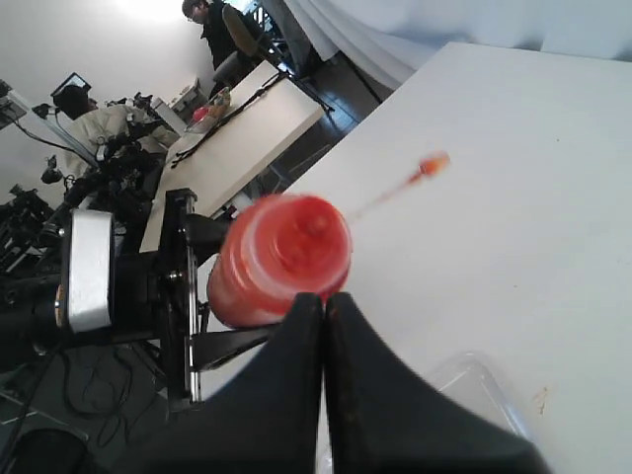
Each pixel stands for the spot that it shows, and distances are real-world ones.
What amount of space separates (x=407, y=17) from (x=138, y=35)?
3.271m

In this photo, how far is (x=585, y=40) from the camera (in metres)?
0.614

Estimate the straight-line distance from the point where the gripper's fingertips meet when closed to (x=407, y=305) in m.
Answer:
0.425

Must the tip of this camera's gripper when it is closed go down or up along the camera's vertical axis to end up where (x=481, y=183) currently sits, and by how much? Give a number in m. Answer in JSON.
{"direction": "up", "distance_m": 0.076}

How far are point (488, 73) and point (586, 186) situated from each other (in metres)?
0.352

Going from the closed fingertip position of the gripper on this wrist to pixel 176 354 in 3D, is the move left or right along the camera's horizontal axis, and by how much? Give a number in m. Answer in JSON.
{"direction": "left", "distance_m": 0.086}

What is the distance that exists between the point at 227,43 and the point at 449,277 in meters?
3.818

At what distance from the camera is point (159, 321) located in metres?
0.307

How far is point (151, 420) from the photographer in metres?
2.196

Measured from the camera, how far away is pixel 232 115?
204.4 centimetres

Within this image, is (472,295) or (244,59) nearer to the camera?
(472,295)

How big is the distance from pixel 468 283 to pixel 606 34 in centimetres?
34.4

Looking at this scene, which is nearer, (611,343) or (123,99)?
(611,343)

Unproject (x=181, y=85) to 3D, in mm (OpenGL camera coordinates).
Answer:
(-1090, 1081, -3984)

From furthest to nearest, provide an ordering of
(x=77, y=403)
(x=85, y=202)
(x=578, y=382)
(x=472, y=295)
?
(x=77, y=403), (x=85, y=202), (x=472, y=295), (x=578, y=382)

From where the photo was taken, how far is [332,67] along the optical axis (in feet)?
13.234

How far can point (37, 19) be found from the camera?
346.4cm

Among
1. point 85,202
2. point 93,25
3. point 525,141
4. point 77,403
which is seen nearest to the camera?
point 525,141

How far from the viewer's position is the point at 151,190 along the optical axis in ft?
6.938

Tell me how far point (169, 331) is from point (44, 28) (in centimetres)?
395.1

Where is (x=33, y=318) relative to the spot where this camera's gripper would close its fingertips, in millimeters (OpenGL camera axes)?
(-179, -30, -190)

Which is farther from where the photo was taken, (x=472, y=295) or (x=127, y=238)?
(x=127, y=238)

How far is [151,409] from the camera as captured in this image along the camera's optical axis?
2257 mm

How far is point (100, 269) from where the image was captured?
0.289m

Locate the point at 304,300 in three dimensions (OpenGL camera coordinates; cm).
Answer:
(-0.2, -1.9, -11.1)

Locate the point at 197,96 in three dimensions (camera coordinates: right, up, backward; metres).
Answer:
(-0.972, 1.003, -4.023)

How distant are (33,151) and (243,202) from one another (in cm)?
266.5
